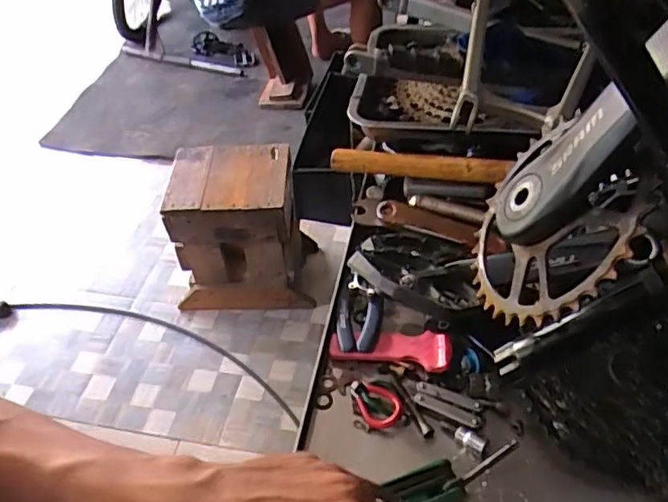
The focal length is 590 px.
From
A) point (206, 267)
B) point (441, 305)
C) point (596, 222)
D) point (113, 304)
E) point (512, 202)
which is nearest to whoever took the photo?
point (596, 222)

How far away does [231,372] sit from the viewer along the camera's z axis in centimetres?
155.7

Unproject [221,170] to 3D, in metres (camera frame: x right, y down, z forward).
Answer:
(-0.281, -0.201, 1.476)

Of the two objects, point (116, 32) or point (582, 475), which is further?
point (116, 32)

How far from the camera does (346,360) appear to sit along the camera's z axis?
1.907ft

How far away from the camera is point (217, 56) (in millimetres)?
2443

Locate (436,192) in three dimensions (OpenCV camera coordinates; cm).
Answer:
(12.1, -6.9, 69.5)

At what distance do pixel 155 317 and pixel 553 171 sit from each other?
1.511 meters

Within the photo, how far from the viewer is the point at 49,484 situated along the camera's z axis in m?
0.295

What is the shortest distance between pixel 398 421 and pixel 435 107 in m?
0.385

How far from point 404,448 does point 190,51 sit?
7.754 ft

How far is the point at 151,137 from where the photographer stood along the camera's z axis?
2130 mm

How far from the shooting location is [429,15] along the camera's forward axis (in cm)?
83.0

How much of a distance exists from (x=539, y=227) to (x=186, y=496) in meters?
0.230

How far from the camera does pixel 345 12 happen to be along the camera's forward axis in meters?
2.089

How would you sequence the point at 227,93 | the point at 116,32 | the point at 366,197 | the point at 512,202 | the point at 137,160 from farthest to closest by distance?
the point at 116,32, the point at 227,93, the point at 137,160, the point at 366,197, the point at 512,202

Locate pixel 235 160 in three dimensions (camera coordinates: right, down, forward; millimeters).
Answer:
(-248, -228, 1492)

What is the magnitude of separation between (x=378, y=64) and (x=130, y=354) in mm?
1225

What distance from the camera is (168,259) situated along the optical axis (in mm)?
1846

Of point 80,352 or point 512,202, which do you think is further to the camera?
point 80,352

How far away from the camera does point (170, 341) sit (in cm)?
162.3

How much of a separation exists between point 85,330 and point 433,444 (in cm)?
138.3

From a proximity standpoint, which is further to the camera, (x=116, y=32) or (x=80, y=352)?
(x=116, y=32)
